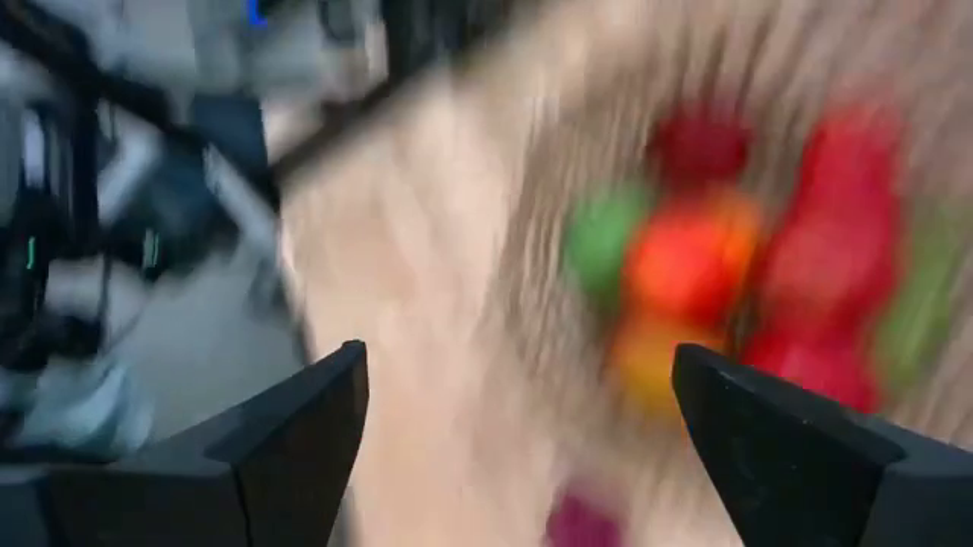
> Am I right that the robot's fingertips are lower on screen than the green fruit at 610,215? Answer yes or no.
yes
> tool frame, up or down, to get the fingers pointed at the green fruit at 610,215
down
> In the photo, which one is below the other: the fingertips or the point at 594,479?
the point at 594,479
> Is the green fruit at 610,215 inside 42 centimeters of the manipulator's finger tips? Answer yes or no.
yes
